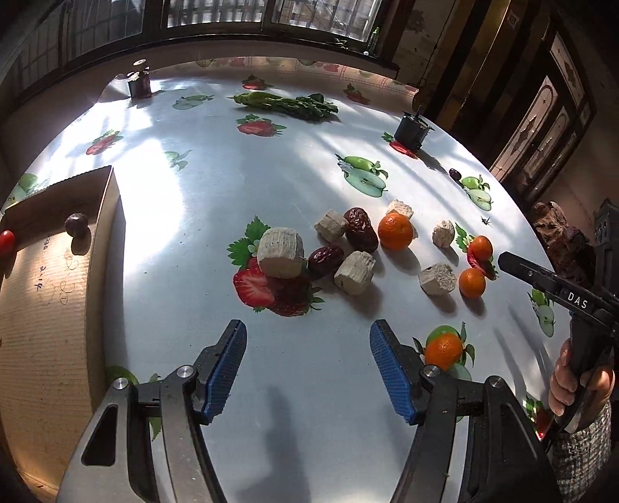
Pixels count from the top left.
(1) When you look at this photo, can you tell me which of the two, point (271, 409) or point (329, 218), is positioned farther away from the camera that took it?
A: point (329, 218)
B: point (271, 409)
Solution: A
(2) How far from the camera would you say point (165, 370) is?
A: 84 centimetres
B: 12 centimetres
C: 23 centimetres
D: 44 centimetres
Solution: B
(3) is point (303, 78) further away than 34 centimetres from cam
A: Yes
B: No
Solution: A
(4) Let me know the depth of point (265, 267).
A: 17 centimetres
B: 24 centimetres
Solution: A
